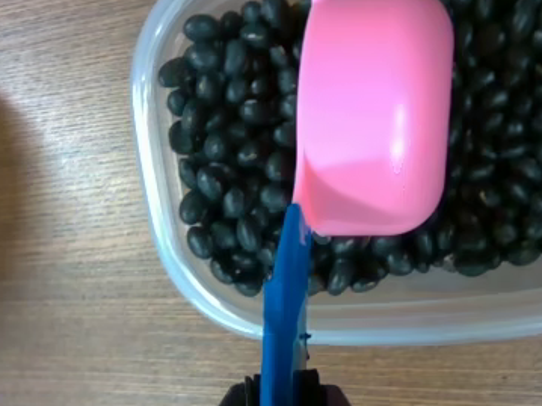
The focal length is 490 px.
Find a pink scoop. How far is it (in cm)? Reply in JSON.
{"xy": [378, 41], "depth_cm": 12.3}
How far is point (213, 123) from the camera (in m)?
0.147
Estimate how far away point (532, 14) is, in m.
0.148
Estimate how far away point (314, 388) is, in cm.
8.6
